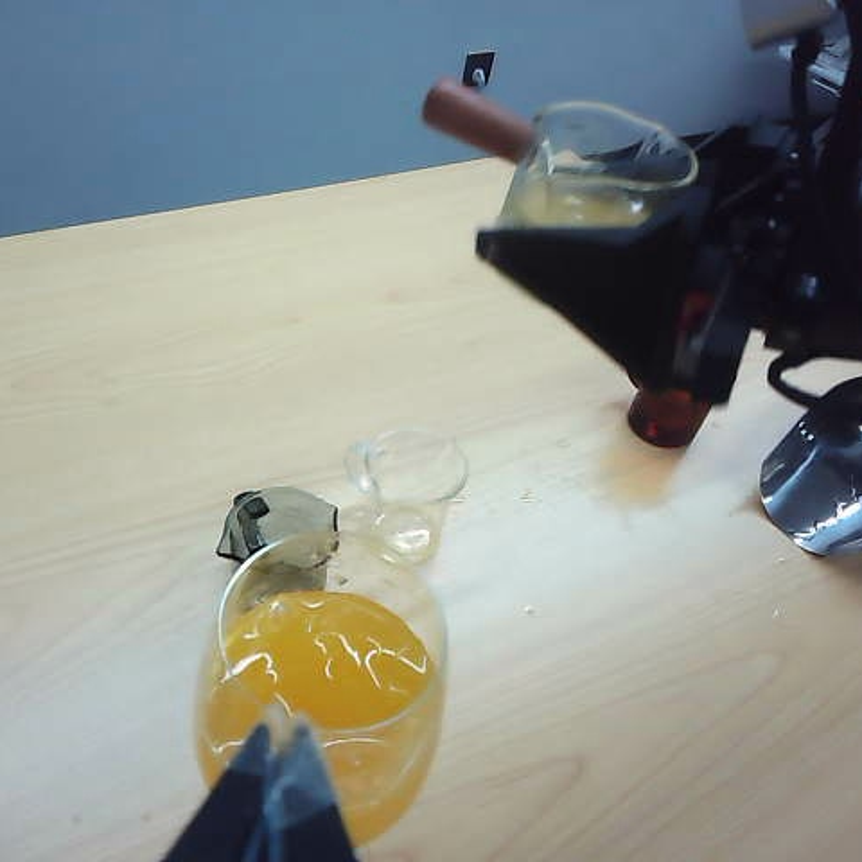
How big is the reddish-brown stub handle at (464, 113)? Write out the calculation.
Actual size ~ 4.7 cm
Edges: (428, 95), (531, 147)
Apparent size = sqrt((531 - 428)**2 + (147 - 95)**2) = 115 px
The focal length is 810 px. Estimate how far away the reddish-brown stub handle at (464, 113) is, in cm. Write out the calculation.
Depth = focal length * actual size / apparent size = 810 * 4.7 / 115 = 33.1 cm
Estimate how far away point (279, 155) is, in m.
2.114
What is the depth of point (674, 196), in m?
0.265
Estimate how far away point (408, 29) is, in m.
2.087
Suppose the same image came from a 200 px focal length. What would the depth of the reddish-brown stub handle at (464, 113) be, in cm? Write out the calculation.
Depth = focal length * actual size / apparent size = 200 * 4.7 / 115 = 8.2 cm
